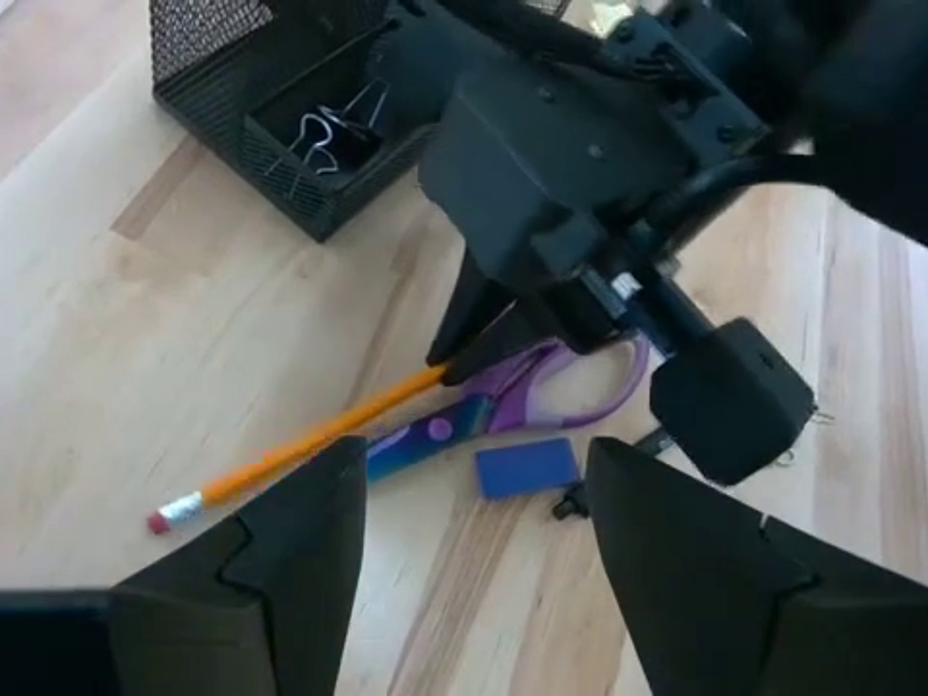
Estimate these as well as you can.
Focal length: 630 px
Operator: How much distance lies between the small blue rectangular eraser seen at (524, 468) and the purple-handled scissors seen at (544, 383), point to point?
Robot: 45mm.
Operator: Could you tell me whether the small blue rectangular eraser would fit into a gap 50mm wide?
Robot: Yes.
